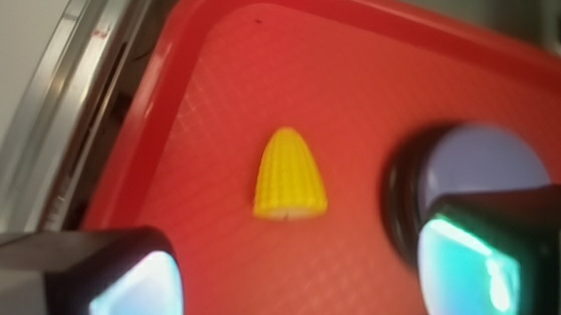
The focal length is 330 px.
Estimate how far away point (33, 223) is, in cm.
13.0
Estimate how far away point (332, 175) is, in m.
0.168
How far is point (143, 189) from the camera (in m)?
0.150
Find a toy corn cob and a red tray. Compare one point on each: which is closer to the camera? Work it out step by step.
Toy corn cob: pixel (291, 193), depth ~ 13.6 cm
Red tray: pixel (266, 48), depth ~ 18.2 cm
Compare the depths: 13.6 < 18.2
Answer: toy corn cob
